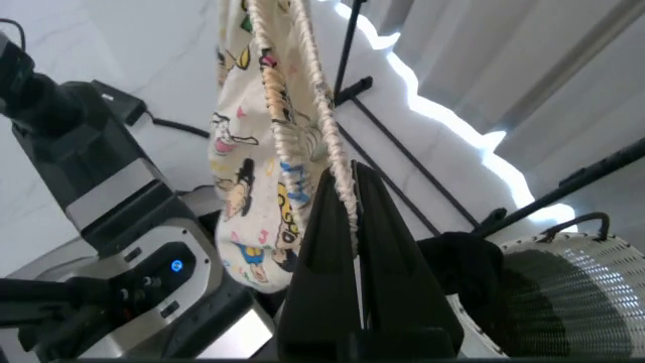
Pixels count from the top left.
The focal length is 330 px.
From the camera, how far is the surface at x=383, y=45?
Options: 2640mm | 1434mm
1434mm
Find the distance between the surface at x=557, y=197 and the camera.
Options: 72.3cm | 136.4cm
72.3cm
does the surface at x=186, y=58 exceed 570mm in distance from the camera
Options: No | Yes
Yes
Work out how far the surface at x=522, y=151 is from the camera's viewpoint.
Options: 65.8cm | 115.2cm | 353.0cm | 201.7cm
115.2cm
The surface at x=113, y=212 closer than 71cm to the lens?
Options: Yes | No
Yes
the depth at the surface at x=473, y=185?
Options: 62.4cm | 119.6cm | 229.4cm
119.6cm
